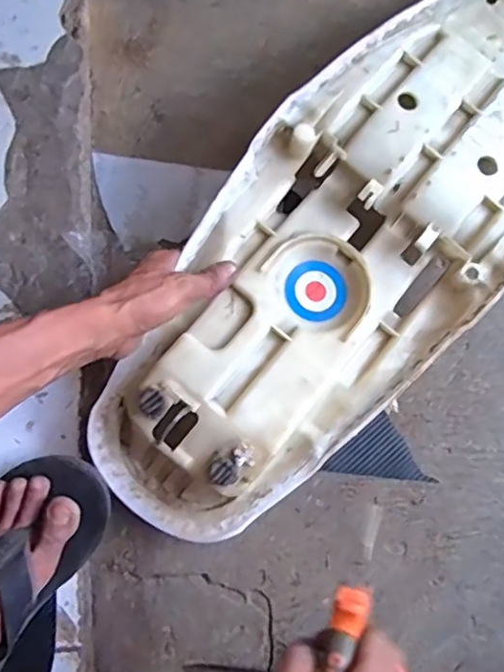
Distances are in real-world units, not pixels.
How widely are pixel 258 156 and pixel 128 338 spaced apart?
0.208 metres

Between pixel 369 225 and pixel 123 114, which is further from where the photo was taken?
pixel 123 114

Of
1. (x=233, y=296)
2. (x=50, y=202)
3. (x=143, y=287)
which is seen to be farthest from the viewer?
(x=50, y=202)

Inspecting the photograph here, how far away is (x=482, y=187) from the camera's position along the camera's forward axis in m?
0.553

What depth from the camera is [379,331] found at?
21.79 inches

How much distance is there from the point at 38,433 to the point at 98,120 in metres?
0.342

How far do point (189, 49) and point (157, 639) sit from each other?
620mm

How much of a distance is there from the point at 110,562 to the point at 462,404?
373 mm

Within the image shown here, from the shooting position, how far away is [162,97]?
67.6 centimetres

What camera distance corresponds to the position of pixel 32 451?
58.7 cm

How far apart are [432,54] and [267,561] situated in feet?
1.688

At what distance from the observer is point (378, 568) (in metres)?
0.554

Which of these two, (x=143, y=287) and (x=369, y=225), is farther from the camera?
(x=369, y=225)

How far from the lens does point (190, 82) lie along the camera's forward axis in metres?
0.675

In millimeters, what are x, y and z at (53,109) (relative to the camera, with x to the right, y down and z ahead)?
(-214, -244, 657)

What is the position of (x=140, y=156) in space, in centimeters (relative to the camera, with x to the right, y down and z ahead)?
(-12.2, -19.7, 66.2)

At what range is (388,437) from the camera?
0.576 meters

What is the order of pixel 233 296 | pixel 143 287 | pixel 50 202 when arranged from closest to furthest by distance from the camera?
pixel 143 287, pixel 233 296, pixel 50 202

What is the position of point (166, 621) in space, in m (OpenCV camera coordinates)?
(-0.080, 0.269, 0.562)

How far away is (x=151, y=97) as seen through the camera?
67.6cm

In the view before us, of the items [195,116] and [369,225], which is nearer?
[369,225]

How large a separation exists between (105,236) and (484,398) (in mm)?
422

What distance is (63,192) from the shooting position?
0.640 metres
